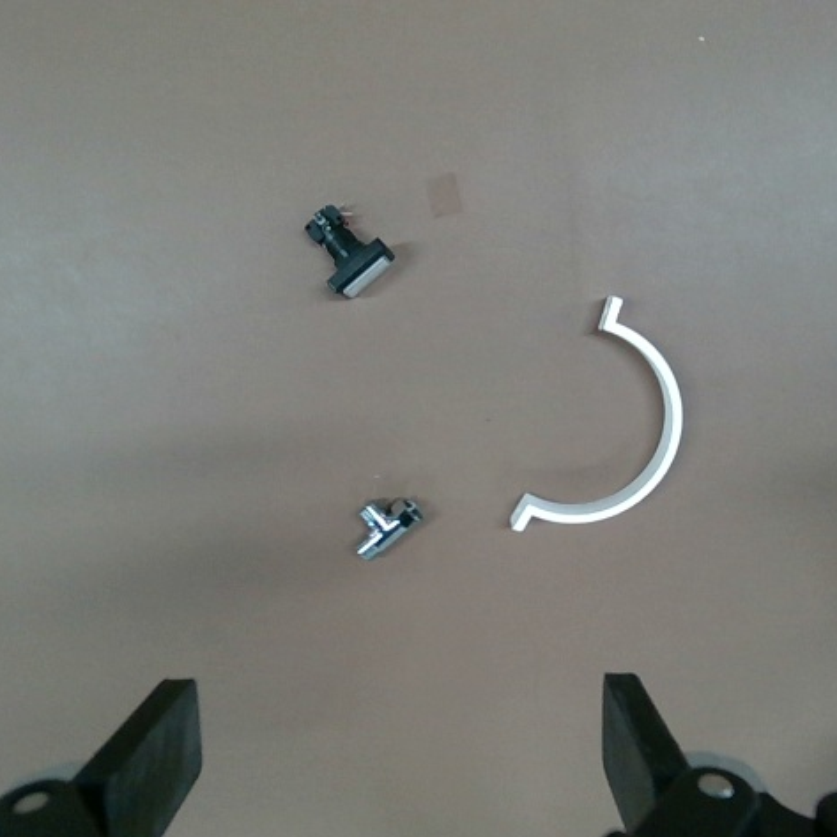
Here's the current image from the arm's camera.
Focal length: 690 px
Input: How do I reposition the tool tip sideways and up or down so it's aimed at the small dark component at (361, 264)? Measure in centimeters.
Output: Left: 5.3 centimetres, up: 15.5 centimetres.
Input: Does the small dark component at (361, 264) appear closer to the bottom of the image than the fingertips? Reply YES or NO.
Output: NO.
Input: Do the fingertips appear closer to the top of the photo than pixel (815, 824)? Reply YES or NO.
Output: YES.
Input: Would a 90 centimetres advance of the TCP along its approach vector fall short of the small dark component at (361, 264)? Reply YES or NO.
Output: NO.
